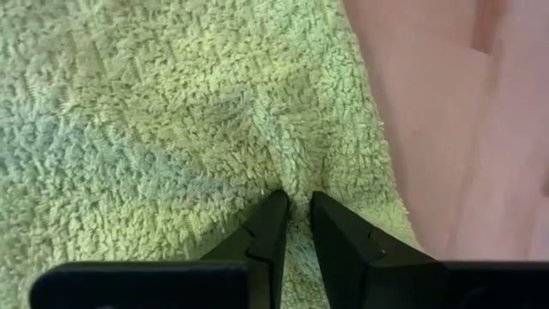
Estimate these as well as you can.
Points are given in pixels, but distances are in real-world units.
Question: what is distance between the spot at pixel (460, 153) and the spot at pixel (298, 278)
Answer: 0.086 m

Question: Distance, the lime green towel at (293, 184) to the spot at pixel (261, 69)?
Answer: 0.042 m

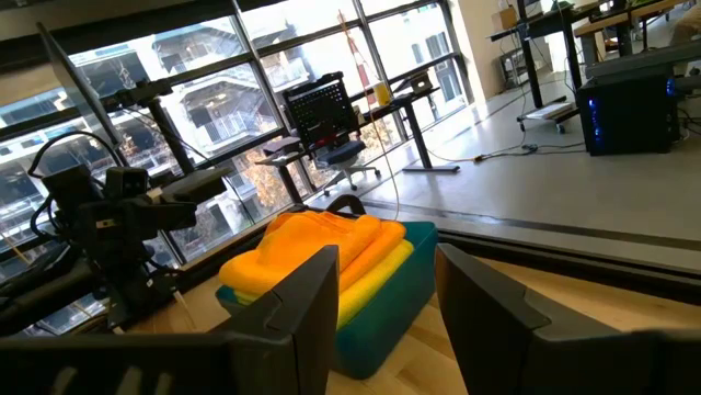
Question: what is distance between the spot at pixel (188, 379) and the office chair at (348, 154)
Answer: 3.783 m

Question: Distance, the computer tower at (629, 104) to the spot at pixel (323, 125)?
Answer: 2.008 m

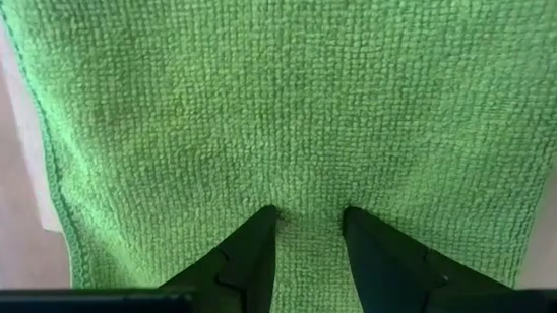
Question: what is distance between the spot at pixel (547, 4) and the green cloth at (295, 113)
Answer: 0.063 m

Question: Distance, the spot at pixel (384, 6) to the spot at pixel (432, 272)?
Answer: 0.061 m

